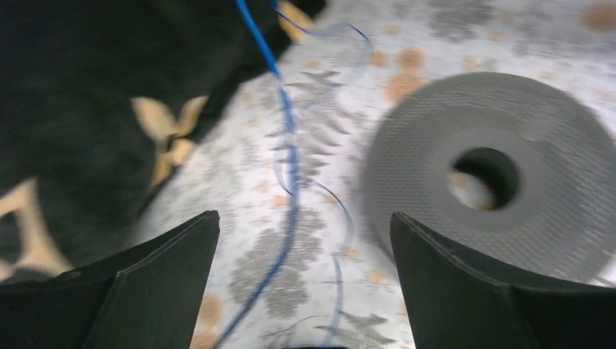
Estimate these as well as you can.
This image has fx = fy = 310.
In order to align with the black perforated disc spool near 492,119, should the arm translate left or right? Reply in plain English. Compared with the jaws, the black perforated disc spool near 492,119 is off to the right.
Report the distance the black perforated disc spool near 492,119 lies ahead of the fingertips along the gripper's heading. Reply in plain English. The approach depth from the fingertips to the black perforated disc spool near 492,119 is about 128 mm.
